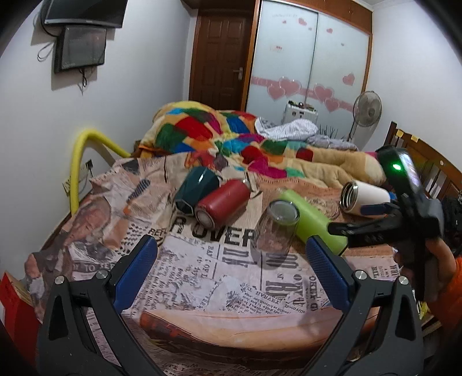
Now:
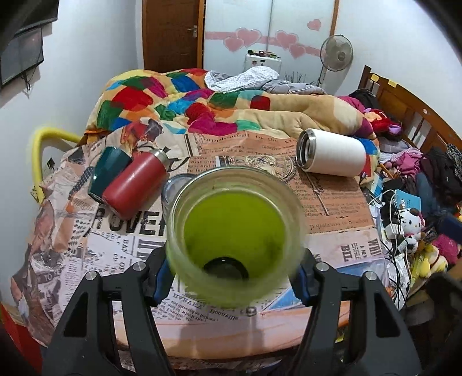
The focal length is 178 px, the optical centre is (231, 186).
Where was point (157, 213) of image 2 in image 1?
[240, 229]
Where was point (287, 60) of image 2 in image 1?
[322, 114]
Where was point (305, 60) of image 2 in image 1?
[338, 115]
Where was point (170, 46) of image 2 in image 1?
[216, 83]
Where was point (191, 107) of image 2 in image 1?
[247, 148]
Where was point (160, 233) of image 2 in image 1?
[244, 245]
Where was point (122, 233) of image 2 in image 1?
[207, 241]
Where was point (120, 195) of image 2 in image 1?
[217, 207]
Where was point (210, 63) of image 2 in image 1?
[253, 108]
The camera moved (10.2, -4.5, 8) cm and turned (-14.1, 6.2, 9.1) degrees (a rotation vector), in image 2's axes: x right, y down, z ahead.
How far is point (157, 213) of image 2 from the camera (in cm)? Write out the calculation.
In image 1: (240, 229)
Lens distortion: too large to triangulate
Depth ~ 26.0 cm
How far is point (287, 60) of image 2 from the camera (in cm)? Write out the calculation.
In image 1: (322, 114)
Lens distortion: too large to triangulate
Depth ~ 161.2 cm
